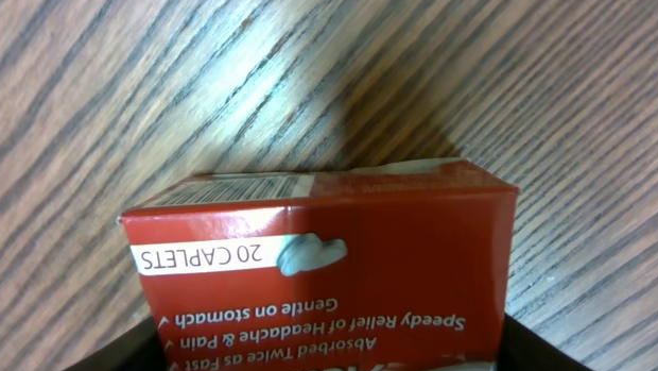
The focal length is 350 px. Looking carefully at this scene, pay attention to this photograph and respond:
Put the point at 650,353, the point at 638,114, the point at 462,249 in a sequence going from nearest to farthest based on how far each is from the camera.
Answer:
the point at 462,249 → the point at 638,114 → the point at 650,353

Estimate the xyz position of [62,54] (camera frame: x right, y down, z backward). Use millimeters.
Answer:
(-64, -31, -81)

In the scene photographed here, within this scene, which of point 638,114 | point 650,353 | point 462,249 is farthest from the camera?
point 650,353

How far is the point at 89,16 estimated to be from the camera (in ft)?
0.257

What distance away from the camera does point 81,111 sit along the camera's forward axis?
3.35 inches

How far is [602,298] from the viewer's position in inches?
3.91

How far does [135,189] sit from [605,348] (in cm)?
14.5

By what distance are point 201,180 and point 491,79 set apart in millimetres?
73

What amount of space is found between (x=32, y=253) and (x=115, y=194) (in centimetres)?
3.3

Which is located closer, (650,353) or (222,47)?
(222,47)

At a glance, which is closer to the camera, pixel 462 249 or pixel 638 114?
pixel 462 249

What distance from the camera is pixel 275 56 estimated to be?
81 mm

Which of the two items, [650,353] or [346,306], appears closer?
[346,306]

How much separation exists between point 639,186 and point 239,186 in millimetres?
101

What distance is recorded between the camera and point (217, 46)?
0.080 m

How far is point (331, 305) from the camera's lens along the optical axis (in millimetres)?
63

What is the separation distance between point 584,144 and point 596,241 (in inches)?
1.13

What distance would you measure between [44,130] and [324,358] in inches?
3.49

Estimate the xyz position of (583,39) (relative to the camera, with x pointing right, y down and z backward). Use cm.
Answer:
(5.9, -3.4, -7.9)

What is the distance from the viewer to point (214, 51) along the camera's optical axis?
81 millimetres

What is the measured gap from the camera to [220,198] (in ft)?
0.206

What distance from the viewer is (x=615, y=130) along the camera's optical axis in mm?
85

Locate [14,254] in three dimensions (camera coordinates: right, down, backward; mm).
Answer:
(-91, 20, -98)
